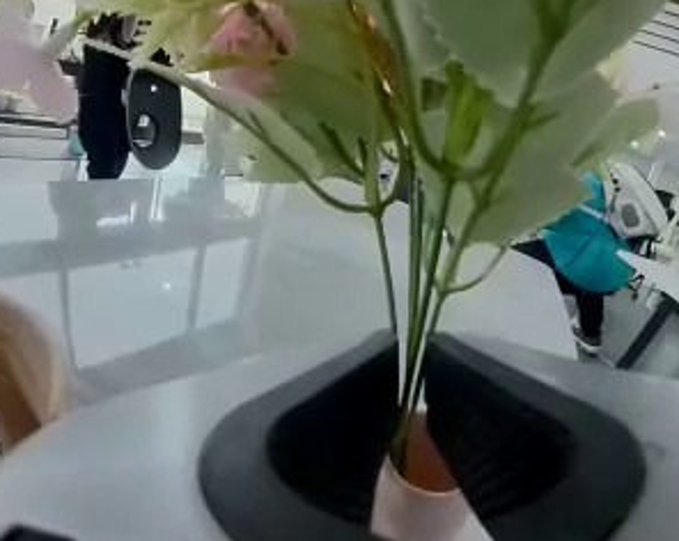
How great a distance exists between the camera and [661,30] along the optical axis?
247.8 cm

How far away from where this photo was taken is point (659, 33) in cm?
250.6

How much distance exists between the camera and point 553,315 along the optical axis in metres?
0.514

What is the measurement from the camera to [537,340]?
44.1 centimetres

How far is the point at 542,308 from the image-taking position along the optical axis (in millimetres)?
529

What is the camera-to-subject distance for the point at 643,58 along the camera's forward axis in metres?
2.660
